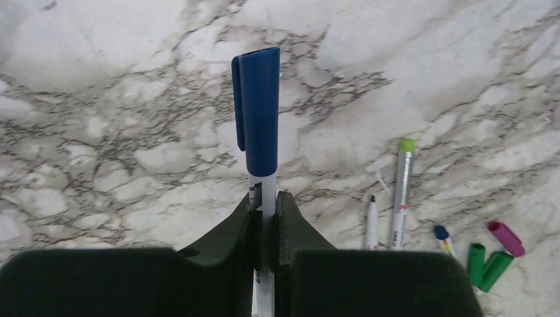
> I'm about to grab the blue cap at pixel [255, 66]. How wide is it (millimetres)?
~14 millimetres
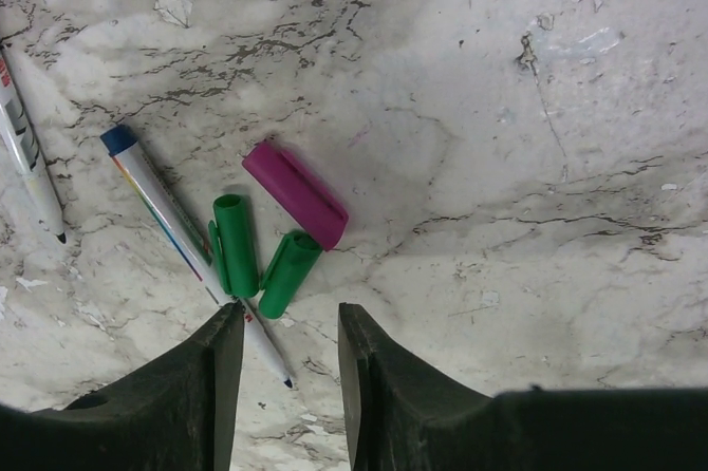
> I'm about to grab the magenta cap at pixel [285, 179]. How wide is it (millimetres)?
~15 millimetres
